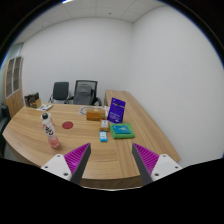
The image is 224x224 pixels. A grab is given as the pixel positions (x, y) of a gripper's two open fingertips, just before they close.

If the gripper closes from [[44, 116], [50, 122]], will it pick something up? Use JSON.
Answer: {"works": true}

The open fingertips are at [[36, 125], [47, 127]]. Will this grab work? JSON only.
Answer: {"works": false, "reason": "misses"}

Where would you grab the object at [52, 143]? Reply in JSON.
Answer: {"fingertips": [[41, 123], [51, 117]]}

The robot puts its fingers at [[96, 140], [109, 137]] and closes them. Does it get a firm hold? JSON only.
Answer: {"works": true}

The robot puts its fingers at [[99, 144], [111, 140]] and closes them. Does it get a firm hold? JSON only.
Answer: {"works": false, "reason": "slips"}

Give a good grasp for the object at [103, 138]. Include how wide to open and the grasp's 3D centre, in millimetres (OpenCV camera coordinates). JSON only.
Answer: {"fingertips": [[98, 137], [107, 137]], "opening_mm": 57, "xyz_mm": [-57, 164, 543]}

